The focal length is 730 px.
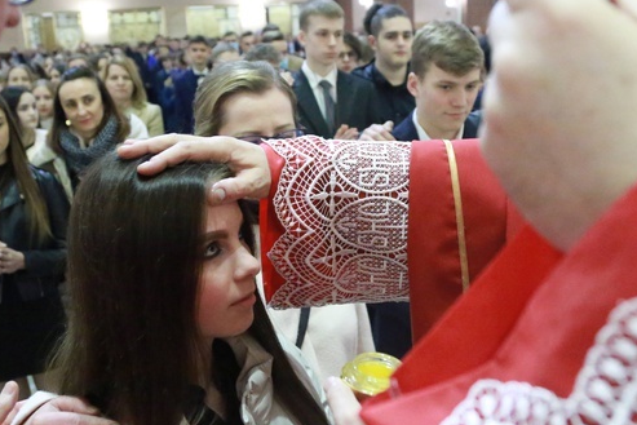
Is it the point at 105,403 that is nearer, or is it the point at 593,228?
the point at 593,228

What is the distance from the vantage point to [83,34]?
70.8 ft

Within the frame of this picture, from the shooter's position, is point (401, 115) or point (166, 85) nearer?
point (401, 115)

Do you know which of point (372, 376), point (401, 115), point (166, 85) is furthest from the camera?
point (166, 85)

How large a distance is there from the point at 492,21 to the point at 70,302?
1290mm

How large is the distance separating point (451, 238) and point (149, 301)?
1.88 ft

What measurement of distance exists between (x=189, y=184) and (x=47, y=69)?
34.4 ft

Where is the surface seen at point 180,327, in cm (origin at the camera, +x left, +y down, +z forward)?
(26, 22, 139)

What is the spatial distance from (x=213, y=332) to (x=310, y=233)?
11.3 inches

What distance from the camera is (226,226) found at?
142 cm

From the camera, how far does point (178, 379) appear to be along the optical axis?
4.52 ft

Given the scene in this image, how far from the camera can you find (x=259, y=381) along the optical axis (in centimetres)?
149

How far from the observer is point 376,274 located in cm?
136

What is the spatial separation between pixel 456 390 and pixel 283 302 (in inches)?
35.4

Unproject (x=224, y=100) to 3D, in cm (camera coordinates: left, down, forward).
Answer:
(29, -35, 229)

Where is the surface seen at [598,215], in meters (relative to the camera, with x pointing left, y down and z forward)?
(-0.18, 0.00, 0.46)

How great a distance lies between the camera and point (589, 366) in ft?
1.50

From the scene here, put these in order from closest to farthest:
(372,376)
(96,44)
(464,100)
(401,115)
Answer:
(372,376)
(464,100)
(401,115)
(96,44)

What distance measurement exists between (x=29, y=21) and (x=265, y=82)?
21.4m

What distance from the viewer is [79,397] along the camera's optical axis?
1390 mm

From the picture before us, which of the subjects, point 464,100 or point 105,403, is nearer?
point 105,403

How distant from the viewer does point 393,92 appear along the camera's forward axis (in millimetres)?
4687

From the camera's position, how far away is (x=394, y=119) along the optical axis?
4550 millimetres
